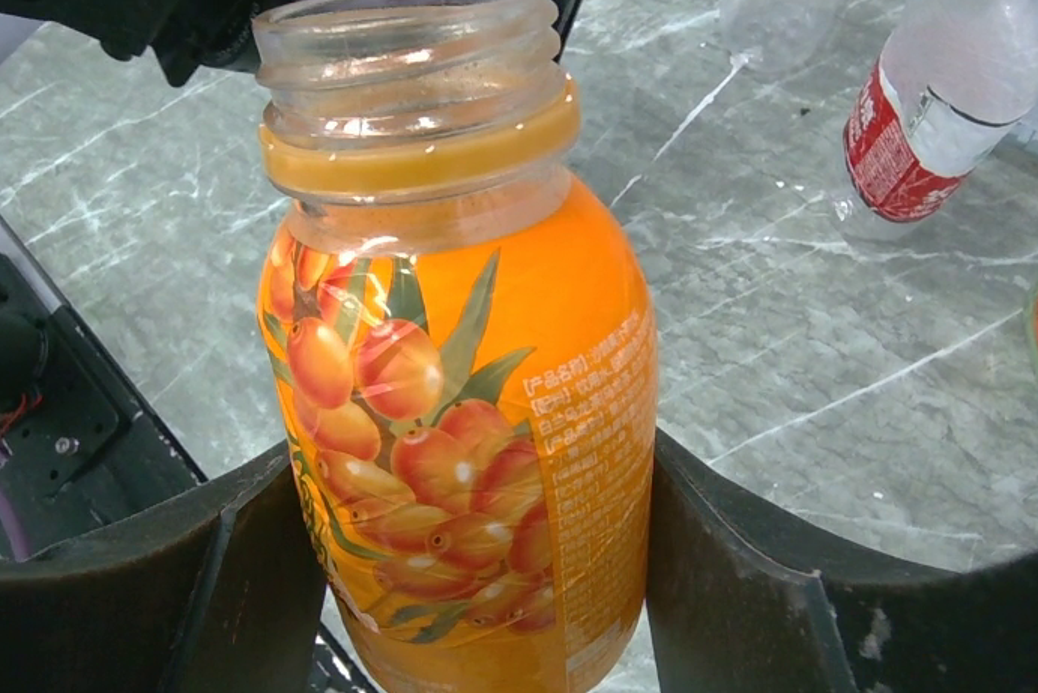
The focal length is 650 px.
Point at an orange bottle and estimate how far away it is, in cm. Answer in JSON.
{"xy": [455, 307], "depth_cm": 7.5}
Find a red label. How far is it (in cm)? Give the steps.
Pixel: (902, 188)
Edge pixels: (855, 109), (931, 212)
Apparent span = sqrt((931 - 855)^2 + (212 - 109)^2) = 128 px
Actual span ≈ 6.1 cm
Distance from the camera = focal length * actual span / apparent span = 650 * 6.1 / 128 = 31.0 cm
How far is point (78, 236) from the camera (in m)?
0.48
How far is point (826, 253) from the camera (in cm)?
36.2
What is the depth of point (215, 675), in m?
0.08
